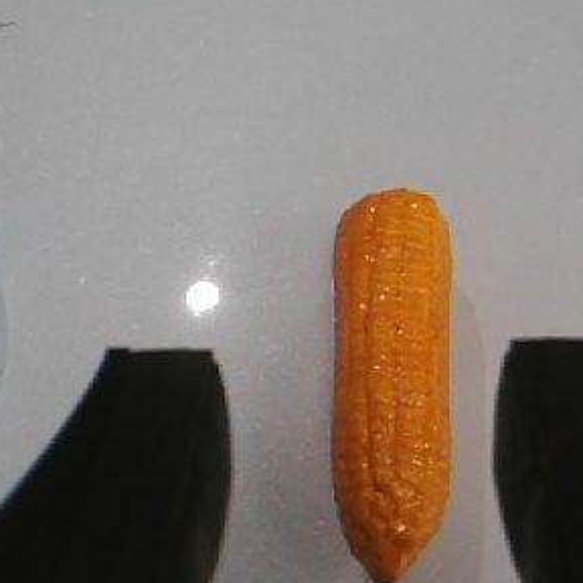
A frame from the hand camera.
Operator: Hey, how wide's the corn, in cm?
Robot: approx. 3.7cm
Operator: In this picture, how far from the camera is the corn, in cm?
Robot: approx. 34.8cm
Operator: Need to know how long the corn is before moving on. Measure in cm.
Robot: approx. 13.4cm
